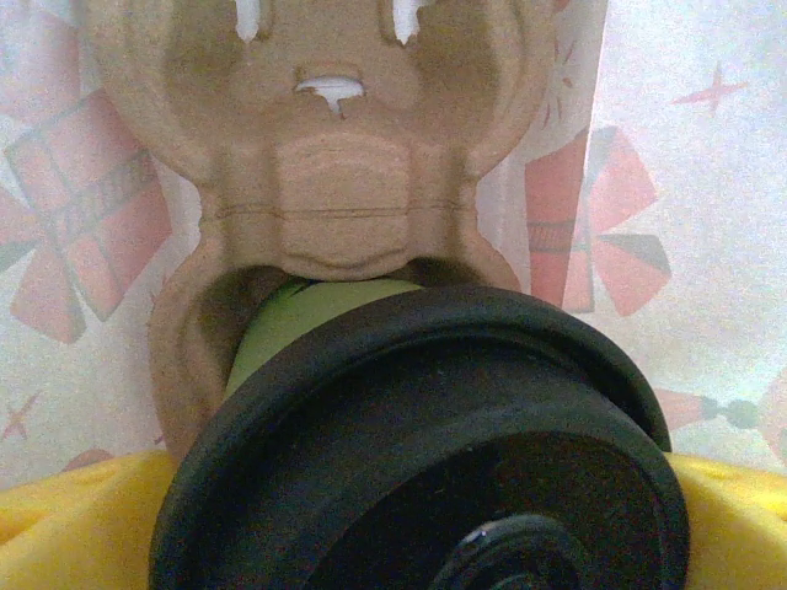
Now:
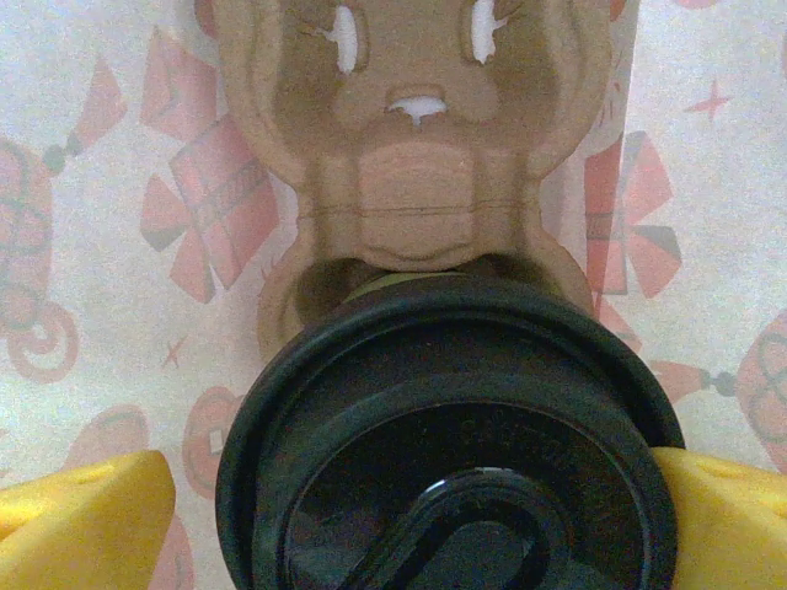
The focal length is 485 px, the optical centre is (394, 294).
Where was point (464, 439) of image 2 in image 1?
moved
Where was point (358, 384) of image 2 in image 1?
on the gripper
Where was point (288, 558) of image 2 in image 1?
out of view
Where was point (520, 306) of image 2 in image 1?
moved
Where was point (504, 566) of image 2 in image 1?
out of view
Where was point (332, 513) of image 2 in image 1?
out of view
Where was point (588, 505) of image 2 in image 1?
moved
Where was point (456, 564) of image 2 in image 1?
out of view
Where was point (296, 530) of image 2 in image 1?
out of view
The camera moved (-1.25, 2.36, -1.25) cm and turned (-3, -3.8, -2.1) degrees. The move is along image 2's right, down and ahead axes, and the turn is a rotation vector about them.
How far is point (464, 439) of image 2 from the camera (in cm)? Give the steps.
Match in image 1: it moved, so can't triangulate
Depth: about 7.4 cm
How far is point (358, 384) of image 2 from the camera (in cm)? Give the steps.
Match in image 1: it moves with the camera, so can't triangulate
Depth: about 7.8 cm
